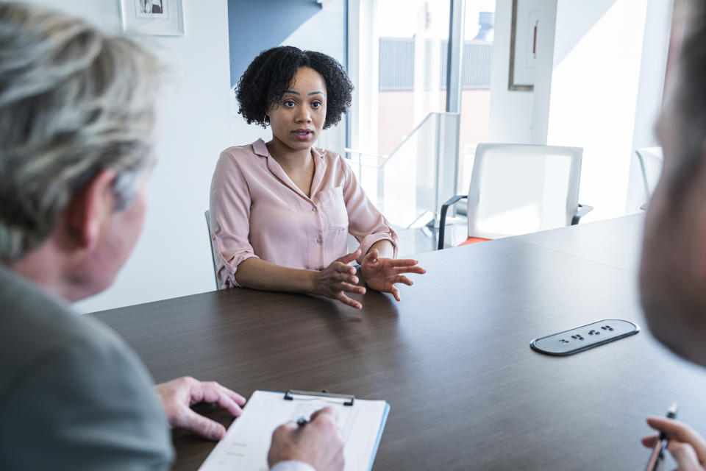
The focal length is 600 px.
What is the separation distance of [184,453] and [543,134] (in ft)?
13.2

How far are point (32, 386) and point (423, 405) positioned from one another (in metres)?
0.78

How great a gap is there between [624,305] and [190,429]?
1.19m

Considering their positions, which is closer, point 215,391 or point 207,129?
point 215,391

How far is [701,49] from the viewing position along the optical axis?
0.50 m

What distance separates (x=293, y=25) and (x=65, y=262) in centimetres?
561

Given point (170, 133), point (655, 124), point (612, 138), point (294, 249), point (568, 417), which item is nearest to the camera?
point (655, 124)

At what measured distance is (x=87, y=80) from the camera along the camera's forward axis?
547mm

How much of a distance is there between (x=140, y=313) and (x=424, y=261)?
91cm

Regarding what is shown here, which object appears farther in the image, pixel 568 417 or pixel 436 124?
pixel 436 124

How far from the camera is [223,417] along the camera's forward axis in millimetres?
1077

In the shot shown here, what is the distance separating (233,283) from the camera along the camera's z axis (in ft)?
5.95

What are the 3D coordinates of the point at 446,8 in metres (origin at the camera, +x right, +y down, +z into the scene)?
(0.82, -1.99, 5.26)

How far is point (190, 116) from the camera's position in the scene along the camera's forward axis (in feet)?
10.5

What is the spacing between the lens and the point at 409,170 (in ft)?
15.6

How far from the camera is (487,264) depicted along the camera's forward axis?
6.44ft

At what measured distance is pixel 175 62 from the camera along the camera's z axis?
0.71 meters

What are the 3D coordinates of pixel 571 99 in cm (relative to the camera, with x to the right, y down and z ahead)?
(160, -99, 436)

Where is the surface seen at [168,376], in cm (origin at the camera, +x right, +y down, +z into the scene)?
(-37, 28, 120)

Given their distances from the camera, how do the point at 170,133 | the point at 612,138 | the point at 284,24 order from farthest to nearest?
the point at 284,24 → the point at 612,138 → the point at 170,133

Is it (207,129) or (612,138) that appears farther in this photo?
(612,138)

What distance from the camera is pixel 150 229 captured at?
3.17 meters

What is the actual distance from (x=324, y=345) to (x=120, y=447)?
87 centimetres
